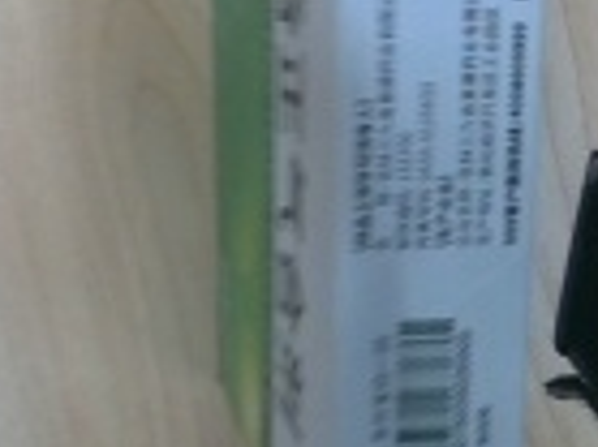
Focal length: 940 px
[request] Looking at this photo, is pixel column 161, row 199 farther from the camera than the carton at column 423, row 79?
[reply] yep
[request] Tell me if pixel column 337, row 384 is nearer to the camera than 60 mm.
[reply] nope
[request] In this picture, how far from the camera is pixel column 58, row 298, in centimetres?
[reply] 21.7 cm
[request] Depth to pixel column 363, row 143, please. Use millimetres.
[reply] 125 mm
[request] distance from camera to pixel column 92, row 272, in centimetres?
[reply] 21.8 cm
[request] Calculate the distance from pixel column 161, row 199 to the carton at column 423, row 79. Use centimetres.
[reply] 10.6 cm
